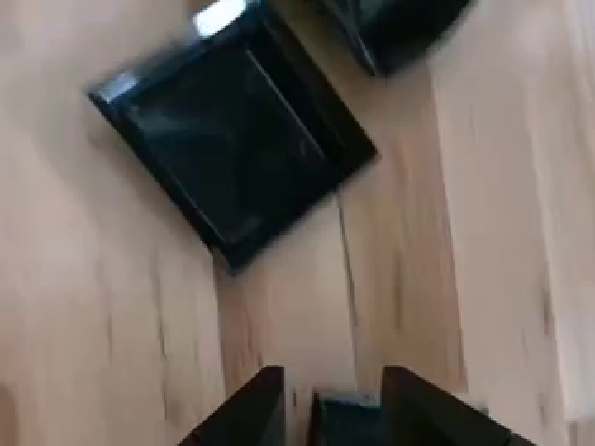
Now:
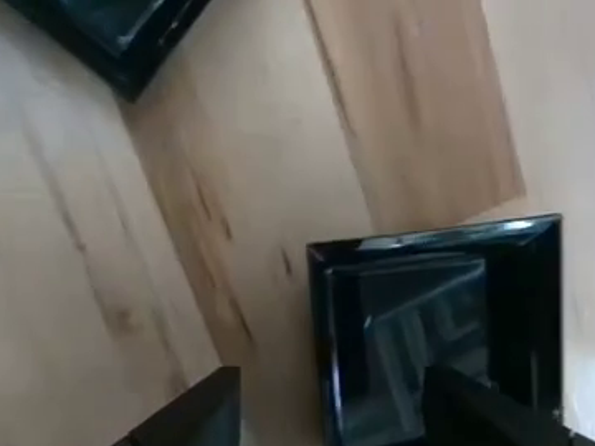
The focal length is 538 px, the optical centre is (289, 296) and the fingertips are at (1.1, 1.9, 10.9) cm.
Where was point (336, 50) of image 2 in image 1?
[355, 267]
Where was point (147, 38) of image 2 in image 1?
[248, 242]
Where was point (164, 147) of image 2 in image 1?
[236, 306]
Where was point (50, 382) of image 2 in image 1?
[114, 443]
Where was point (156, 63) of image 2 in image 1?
[247, 256]
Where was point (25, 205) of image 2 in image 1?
[138, 319]
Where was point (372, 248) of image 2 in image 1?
[352, 402]
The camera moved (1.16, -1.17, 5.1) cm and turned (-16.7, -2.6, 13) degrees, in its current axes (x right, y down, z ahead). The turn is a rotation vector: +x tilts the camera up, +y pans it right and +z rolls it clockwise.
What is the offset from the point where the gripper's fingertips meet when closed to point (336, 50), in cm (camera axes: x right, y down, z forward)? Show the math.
Same point in image 1: (355, 267)
Lens distortion: small, but the shift is too small to rely on once the turn is undone
Depth ~ 11.7 cm
Right of the camera = (x - centre x) * depth / focal length = (336 - 289) * 11.7 / 538 = 1.0 cm
Down from the camera = (y - centre y) * depth / focal length = (50 - 296) * 11.7 / 538 = -5.3 cm
Offset = (right, down, depth) - fingertips = (1.0, -5.3, 11.7) - (1.1, 1.9, 10.9) = (-0.1, -7.2, 0.8) cm
Would the fingertips close on that exact spot? no
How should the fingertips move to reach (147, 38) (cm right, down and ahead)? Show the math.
Same point in image 1: (248, 242)
Lens distortion: small
Without the rotation = (248, 242) rotated by (16.7, 2.6, -13) degrees = (240, 85)
Parallax in x = 240 - 147 = 93 px
Pixels from centre = 240 - 289 = -49 px
Depth = (focal length * move right - pixels from centre * move ahead) / parallax = (538 * 1.16 - (-49) * 5.1) / 93 = (624.08 - (-249.9)) / 93 = 873.98 / 93 = 9.4 cm
Right of the camera = (x - centre x) * depth / focal length = (147 - 289) * 9.4 / 538 = -2.5 cm
Down from the camera = (y - centre y) * depth / focal length = (38 - 296) * 9.4 / 538 = -4.5 cm
Offset = (right, down, depth) - fingertips = (-2.5, -4.5, 9.4) - (1.1, 1.9, 10.9) = (-3.6, -6.4, -1.5) cm
Would the fingertips close on that exact spot? no
